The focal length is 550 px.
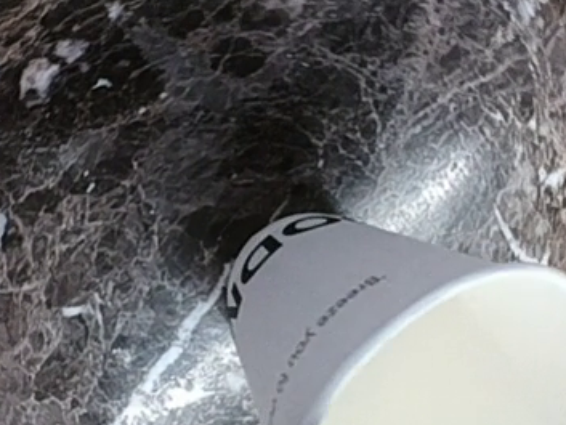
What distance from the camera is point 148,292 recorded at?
0.640ft

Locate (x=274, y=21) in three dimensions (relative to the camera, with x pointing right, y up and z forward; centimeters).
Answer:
(-0.3, 6.8, 18.8)

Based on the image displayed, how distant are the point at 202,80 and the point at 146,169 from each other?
0.118ft

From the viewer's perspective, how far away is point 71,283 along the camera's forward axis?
186mm

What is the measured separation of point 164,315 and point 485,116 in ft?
0.503

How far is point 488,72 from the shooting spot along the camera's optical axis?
217 mm

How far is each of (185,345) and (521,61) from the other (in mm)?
185

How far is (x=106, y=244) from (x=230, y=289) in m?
0.047

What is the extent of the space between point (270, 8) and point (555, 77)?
139mm

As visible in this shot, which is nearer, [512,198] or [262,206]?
[262,206]

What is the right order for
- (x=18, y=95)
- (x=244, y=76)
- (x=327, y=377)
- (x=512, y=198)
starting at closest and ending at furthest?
(x=327, y=377), (x=18, y=95), (x=244, y=76), (x=512, y=198)

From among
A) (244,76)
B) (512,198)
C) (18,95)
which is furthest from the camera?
(512,198)

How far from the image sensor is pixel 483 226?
23.2 cm

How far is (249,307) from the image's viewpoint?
0.166 meters

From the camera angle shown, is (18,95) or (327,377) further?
(18,95)

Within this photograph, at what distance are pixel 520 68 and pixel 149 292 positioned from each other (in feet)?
0.593

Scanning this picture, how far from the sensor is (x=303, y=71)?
0.195m

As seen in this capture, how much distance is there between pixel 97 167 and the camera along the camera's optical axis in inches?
7.12

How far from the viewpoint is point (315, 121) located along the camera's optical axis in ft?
0.655

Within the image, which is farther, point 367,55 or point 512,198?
point 512,198

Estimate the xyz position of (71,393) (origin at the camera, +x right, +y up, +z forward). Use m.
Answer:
(-0.081, -0.070, 0.194)

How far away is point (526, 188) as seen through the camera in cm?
23.5

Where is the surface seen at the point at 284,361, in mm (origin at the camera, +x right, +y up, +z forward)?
(0, -33, 118)
